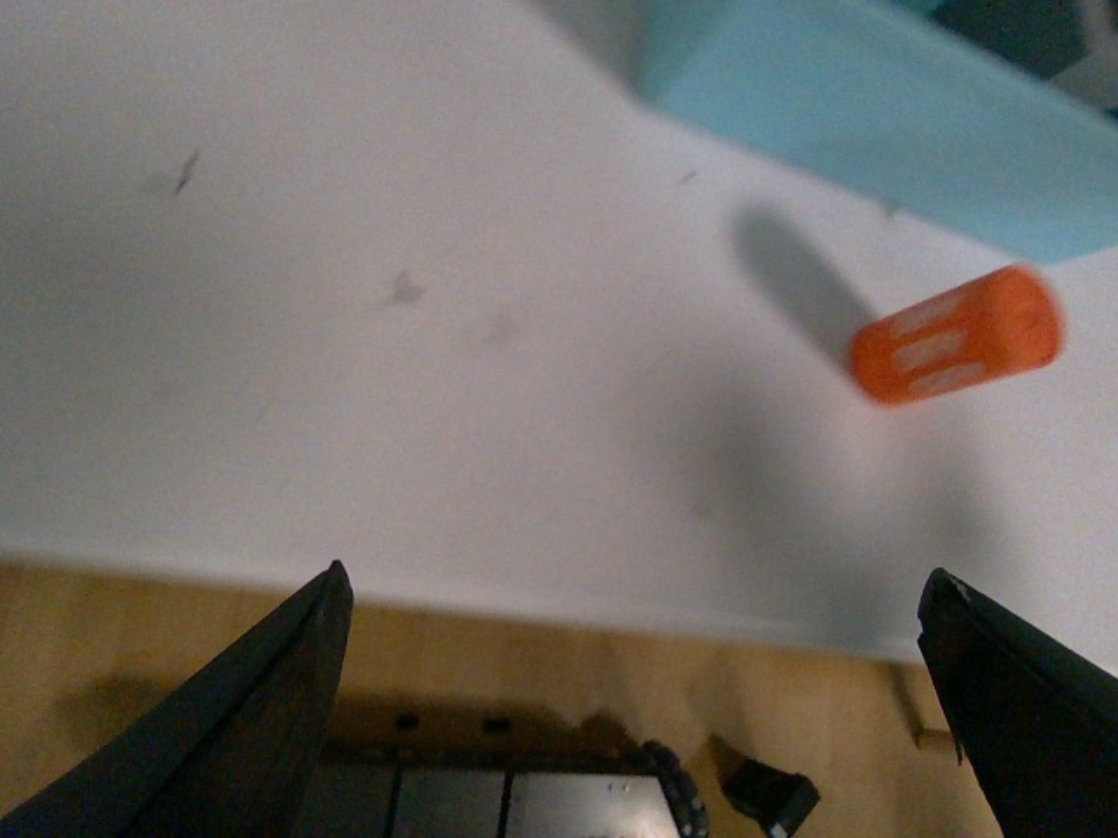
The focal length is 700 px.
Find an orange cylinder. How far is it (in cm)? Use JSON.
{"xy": [996, 327], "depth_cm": 28.7}
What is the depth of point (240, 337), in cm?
25.9
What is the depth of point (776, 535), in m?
0.33
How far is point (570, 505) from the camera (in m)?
0.29
